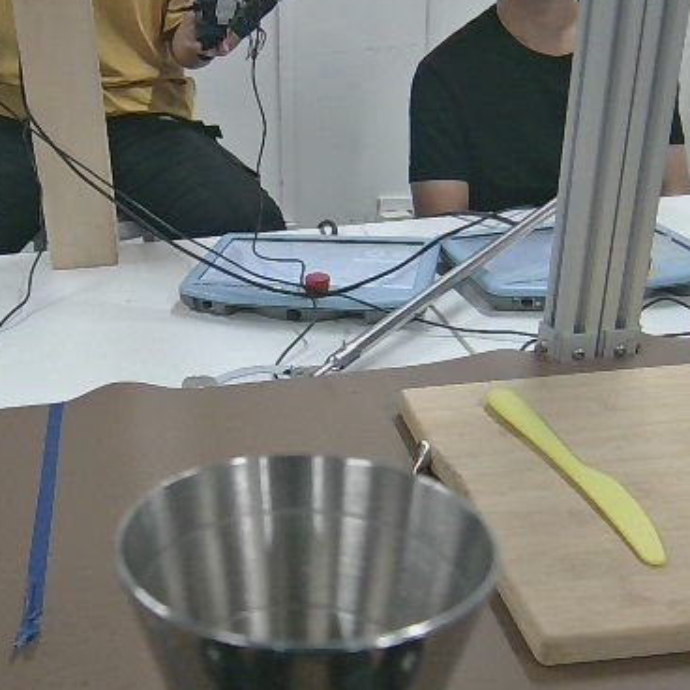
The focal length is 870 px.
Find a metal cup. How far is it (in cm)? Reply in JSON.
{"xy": [308, 591], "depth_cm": 13.2}
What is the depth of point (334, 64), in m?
2.436
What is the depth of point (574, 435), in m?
0.526
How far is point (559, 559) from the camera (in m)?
0.425
